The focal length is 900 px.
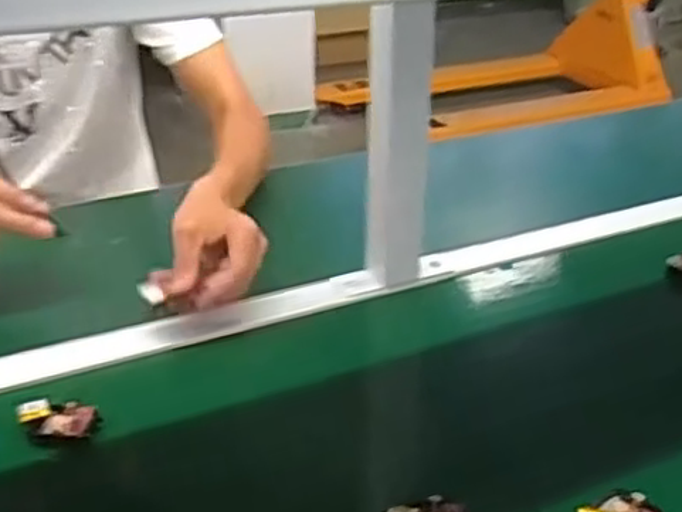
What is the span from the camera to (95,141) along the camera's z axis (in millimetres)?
1069

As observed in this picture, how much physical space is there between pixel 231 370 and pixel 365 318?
0.465ft

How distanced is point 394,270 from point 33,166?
457 millimetres

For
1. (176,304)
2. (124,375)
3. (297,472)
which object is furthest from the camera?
(297,472)

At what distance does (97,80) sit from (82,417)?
49.0cm

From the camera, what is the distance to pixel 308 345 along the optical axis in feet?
2.84

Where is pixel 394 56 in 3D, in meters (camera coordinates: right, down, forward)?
(0.044, -0.163, 0.741)

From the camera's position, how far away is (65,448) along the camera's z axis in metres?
0.65

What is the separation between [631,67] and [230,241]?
2185mm

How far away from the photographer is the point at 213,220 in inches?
31.49

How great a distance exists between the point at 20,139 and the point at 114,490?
0.39 meters

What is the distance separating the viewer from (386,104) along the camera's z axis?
75.6 cm

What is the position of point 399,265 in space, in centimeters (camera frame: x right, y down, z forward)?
(5.3, 0.9, 82.2)

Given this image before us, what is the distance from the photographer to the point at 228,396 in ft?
2.90

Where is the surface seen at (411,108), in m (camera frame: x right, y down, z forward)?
(0.059, -0.123, 0.753)

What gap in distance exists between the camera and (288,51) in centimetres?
279.4

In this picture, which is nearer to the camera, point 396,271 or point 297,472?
point 396,271

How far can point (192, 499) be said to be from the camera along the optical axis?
98.8cm

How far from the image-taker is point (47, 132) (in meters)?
1.02

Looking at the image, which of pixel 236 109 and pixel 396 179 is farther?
pixel 236 109

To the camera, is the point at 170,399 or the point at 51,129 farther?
the point at 51,129

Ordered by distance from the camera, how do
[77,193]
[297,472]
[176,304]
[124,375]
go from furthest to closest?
[77,193], [297,472], [124,375], [176,304]

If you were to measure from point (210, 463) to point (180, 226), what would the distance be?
0.32 meters
